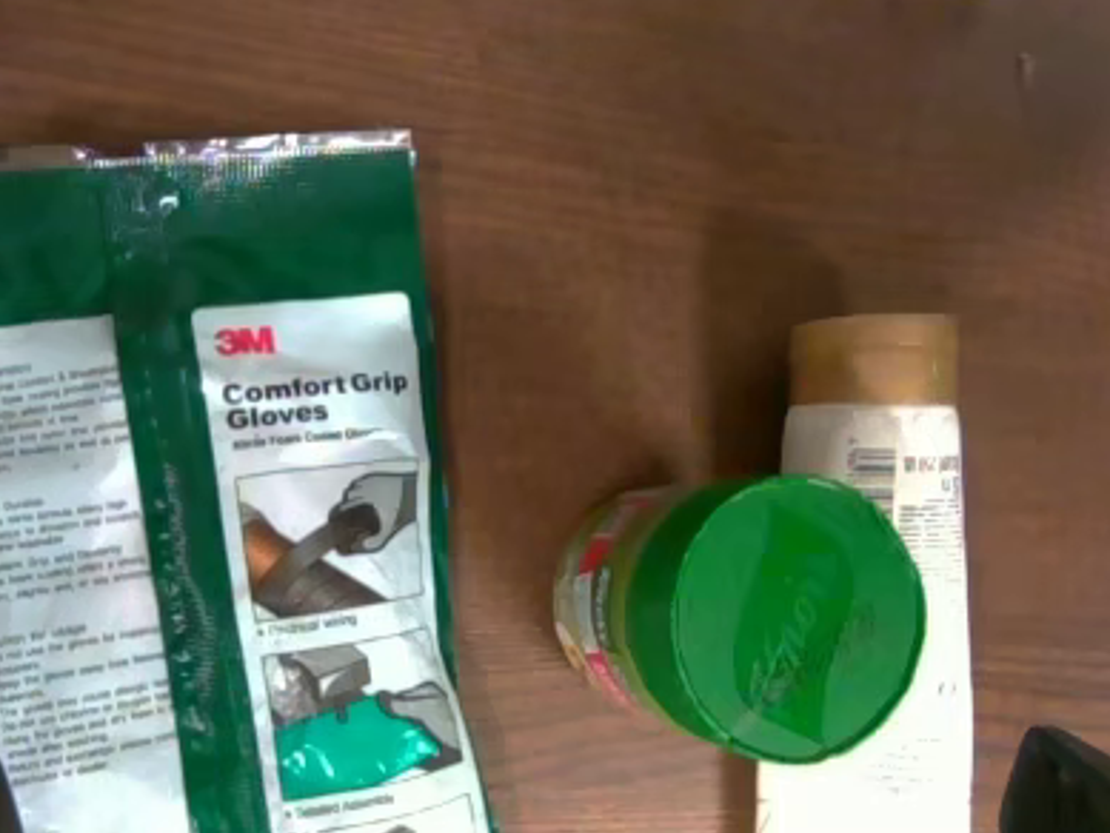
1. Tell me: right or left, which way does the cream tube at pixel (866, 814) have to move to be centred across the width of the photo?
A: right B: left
B
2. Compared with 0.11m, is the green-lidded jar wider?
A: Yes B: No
B
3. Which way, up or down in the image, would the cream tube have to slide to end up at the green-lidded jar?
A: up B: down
A
